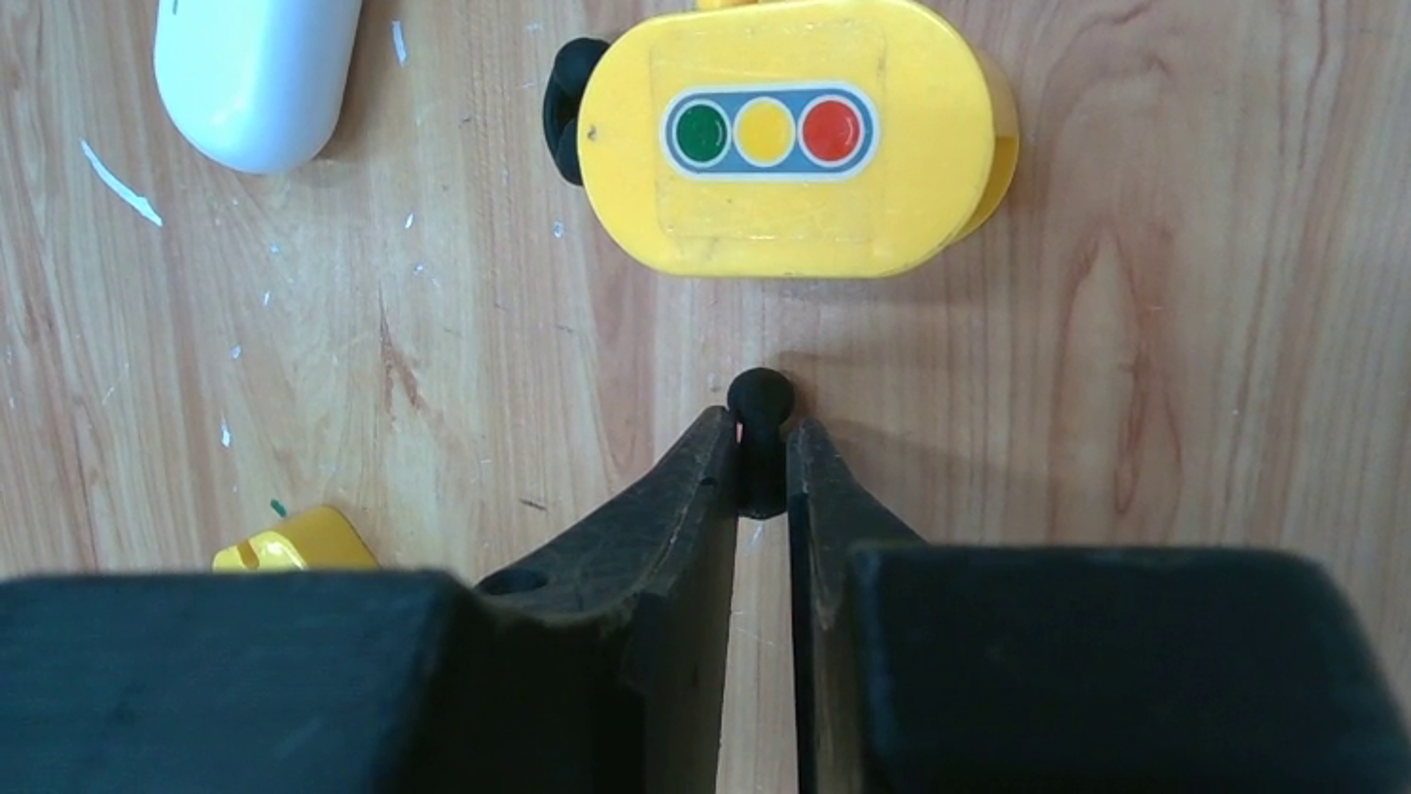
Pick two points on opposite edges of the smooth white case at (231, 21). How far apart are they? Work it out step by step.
Real size ≈ 3.8 cm
Edge pixels: (159, 14), (354, 35)
Size in the image = √((354 − 159)² + (35 − 14)²) = 196 px
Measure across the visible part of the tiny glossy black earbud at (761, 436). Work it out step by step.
Real size ≈ 2.7 cm
Edge pixels: (761, 368), (761, 518)
Size in the image = 518 − 368 = 150 px
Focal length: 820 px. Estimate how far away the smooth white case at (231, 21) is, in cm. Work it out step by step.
Distance = focal length × real size ÷ size in the image = 820 × 3.8 ÷ 196 = 15.9 cm
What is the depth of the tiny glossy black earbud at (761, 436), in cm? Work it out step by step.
Distance = focal length × real size ÷ size in the image = 820 × 2.7 ÷ 150 = 14.8 cm
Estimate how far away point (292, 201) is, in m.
0.193
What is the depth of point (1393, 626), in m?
0.128
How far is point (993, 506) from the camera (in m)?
0.147
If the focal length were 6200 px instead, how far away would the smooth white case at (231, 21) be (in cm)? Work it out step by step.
Distance = focal length × real size ÷ size in the image = 6200 × 3.8 ÷ 196 = 120.2 cm
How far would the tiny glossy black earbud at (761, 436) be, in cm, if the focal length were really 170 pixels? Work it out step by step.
Distance = focal length × real size ÷ size in the image = 170 × 2.7 ÷ 150 = 3.1 cm
